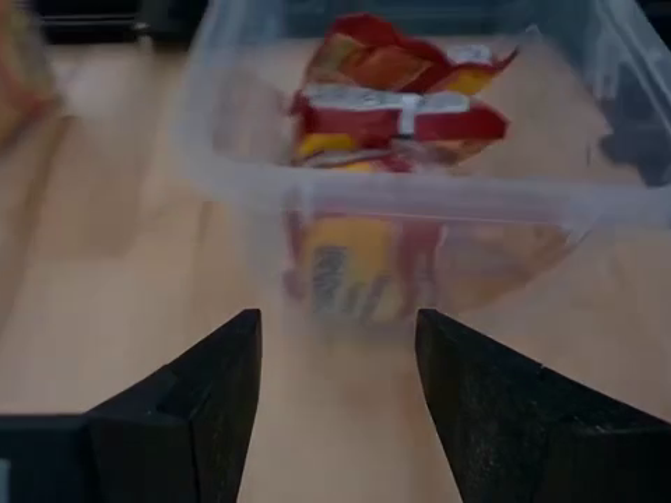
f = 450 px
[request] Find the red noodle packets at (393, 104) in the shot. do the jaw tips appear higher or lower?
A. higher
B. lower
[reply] B.
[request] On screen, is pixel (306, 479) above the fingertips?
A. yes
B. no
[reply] B.
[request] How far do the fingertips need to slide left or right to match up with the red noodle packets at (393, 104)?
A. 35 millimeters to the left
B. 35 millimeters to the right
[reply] B.
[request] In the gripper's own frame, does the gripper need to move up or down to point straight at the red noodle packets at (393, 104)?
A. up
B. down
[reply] A.
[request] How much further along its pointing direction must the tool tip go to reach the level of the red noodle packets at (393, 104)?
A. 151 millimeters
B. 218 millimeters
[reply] A.
